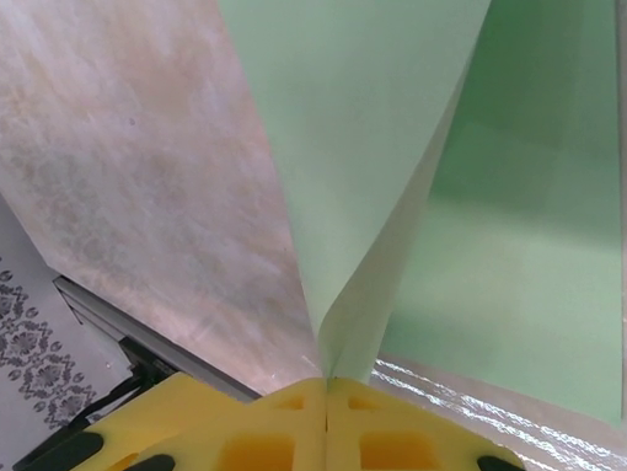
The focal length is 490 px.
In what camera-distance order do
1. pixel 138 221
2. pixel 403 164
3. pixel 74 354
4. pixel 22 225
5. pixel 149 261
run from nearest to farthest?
pixel 403 164, pixel 138 221, pixel 149 261, pixel 22 225, pixel 74 354

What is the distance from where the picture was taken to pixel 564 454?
13.5 centimetres

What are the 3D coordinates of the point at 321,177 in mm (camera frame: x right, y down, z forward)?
(2, -17, 138)

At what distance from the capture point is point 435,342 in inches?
5.79

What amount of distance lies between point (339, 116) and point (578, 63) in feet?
0.19

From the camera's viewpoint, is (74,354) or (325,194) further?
(74,354)

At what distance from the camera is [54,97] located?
0.26 meters

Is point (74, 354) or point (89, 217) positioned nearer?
point (89, 217)

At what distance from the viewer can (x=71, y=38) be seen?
0.674 ft

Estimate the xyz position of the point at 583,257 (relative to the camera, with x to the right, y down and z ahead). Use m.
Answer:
(0.056, 0.005, 0.098)

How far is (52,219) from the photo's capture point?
0.43 metres

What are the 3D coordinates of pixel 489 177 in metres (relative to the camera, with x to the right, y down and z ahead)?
(0.038, -0.012, 0.103)

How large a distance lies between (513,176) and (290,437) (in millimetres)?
67

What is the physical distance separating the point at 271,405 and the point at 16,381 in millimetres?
696

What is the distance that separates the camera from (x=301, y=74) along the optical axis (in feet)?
0.41

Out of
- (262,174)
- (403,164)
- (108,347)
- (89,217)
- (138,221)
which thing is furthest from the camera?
(108,347)

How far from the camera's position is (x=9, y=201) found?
0.54 m

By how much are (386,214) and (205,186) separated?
0.303ft

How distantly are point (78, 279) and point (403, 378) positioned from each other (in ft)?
1.42

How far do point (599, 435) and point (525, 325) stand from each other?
0.04 m

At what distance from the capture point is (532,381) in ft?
0.42

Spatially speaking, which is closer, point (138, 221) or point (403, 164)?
point (403, 164)

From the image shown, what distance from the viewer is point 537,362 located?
0.403 ft
